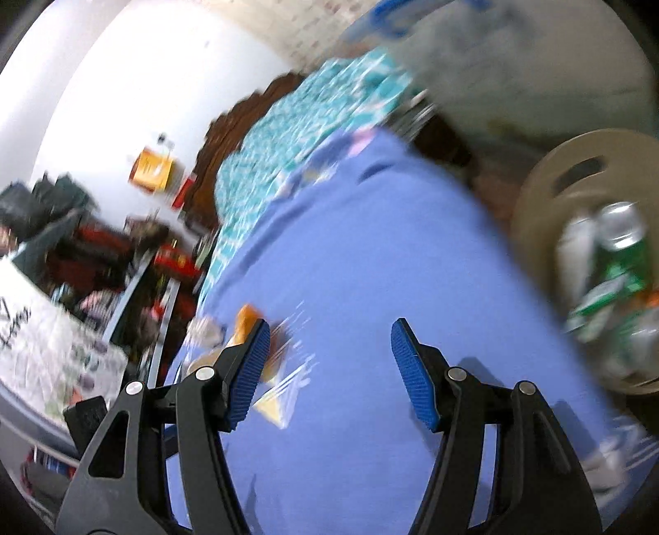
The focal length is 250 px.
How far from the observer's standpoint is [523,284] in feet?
0.38

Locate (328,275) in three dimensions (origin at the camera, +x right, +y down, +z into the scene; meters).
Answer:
(0.000, 0.010, 0.290)

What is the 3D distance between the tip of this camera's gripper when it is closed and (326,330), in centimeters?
11.8

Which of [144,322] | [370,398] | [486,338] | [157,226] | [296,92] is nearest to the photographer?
[486,338]

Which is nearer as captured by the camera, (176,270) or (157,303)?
(157,303)

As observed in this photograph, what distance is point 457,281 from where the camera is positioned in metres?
0.16

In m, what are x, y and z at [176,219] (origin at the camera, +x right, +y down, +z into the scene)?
(-1.531, -0.465, 2.202)

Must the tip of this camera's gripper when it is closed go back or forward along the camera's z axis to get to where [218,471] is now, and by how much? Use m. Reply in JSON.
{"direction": "back", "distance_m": 0.090}

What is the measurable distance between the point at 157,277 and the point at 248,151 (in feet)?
4.67

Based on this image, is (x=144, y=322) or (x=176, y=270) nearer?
(x=144, y=322)

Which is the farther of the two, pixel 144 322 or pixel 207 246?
pixel 207 246

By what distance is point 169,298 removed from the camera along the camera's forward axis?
184.9 cm

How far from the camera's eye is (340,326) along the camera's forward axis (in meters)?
0.23

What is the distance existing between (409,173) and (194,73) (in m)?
2.53

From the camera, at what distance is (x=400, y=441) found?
12.8cm

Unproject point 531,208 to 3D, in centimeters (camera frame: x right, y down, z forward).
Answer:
(16.1, -4.5, 15.1)

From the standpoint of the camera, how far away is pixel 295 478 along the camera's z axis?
0.16 meters

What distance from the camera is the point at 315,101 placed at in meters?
1.43

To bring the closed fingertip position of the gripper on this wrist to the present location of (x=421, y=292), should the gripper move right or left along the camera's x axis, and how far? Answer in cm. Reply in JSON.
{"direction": "right", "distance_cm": 6.8}

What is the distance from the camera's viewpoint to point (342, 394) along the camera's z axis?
18.5 centimetres

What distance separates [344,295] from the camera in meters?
0.25

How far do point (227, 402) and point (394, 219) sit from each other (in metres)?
0.22

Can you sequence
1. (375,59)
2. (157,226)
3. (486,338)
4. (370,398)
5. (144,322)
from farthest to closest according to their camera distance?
(157,226) → (144,322) → (375,59) → (370,398) → (486,338)

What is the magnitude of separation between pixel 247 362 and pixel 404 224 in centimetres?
19.2

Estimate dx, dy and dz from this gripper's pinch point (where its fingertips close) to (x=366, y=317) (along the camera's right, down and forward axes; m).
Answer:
(0.031, 0.007, 0.082)

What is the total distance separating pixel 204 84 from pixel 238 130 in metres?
0.62

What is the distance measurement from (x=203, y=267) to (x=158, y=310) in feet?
1.89
